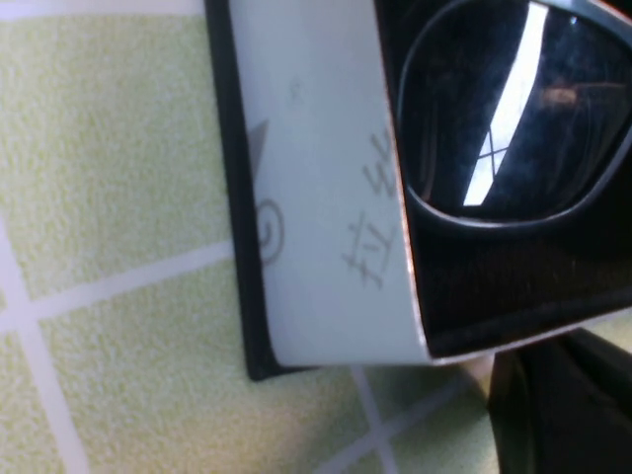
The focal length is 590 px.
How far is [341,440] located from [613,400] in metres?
0.046

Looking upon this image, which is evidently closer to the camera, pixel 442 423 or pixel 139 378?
pixel 139 378

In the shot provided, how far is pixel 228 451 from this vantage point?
0.319 ft

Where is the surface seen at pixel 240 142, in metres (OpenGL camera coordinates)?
(-0.012, 0.018, -0.103)

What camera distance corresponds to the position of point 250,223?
0.102 metres

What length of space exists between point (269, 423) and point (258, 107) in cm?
5.3

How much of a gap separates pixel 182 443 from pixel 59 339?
0.025 m

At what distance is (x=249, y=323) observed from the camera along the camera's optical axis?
0.101m

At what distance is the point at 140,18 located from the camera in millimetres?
103

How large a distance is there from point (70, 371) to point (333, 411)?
46mm

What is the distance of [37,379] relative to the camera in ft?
0.279

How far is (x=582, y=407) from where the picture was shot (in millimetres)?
80

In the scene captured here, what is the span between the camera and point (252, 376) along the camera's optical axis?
10.1cm

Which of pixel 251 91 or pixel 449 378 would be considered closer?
pixel 251 91

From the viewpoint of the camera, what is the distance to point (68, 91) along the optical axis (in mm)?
94

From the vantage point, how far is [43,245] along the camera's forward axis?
0.088 metres

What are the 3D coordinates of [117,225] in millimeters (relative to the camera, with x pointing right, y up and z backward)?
(-31, 3, -94)

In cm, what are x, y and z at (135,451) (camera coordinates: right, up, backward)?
(-2.6, -3.1, -9.0)

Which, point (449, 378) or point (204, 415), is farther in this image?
point (449, 378)
